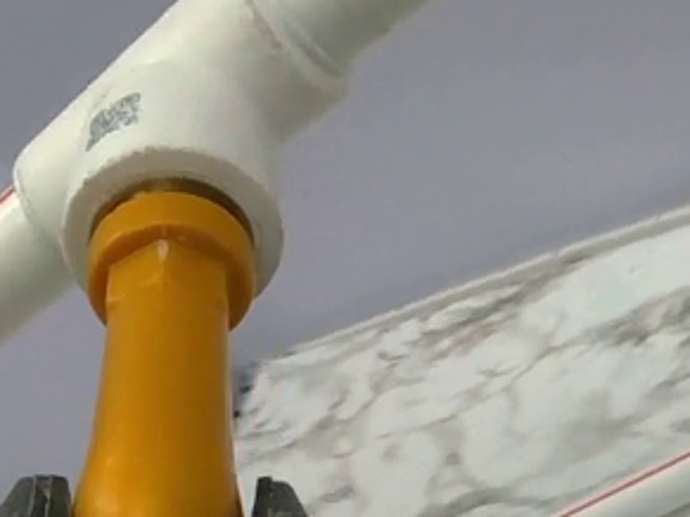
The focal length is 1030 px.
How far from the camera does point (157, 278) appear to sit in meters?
0.158

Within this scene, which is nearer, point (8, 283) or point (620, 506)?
point (8, 283)

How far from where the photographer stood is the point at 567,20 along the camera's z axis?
644 millimetres

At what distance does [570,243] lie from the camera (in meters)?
0.767

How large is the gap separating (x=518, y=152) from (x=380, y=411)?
0.209m

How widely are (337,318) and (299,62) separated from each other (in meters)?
0.715

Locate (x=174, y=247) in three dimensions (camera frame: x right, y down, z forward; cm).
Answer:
(-2.8, -0.2, 16.4)

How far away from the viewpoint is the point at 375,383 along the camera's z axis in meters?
0.800

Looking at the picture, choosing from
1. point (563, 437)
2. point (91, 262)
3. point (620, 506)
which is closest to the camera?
point (91, 262)

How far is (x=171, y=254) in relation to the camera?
16.2 cm

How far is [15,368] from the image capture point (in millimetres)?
809

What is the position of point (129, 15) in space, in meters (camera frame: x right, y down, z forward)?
(-0.151, -0.167, 0.719)

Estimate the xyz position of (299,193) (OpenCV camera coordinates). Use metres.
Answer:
(-0.037, -0.049, 0.804)

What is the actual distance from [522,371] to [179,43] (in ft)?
1.789

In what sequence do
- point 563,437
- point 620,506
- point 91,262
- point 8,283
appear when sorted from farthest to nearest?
1. point 563,437
2. point 620,506
3. point 8,283
4. point 91,262

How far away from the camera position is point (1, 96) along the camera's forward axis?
0.806m

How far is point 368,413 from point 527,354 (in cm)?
13.5

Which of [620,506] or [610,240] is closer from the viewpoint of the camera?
[620,506]

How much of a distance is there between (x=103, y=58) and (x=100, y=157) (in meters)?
0.610

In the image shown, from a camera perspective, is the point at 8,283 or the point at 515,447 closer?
the point at 8,283

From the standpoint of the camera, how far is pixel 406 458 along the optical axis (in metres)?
0.712

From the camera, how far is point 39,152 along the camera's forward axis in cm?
21.4

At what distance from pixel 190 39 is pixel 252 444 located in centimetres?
69.6
